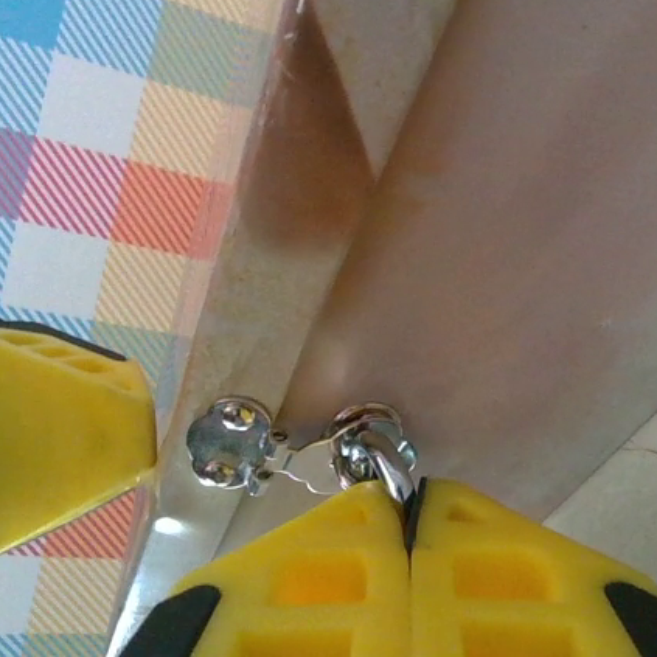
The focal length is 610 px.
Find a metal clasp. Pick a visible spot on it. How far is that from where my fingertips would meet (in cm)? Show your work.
Where the fingertips would meet: at (409, 516), depth ≈ 9.3 cm
Metal clasp: at (236, 448), depth ≈ 10.1 cm
Ahead = object depth - fingertip depth = 10.1 - 9.3 = 0.8 cm
Right of the fingertips ≈ -2.8 cm
Down from the fingertips ≈ -0.8 cm
Total distance = √(ahead² + right² + down²) = √(0.8² + (-2.8)² + (-0.8)²) = 3.0 cm
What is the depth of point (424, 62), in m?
0.065
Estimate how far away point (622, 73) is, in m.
0.069
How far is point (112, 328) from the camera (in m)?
0.654
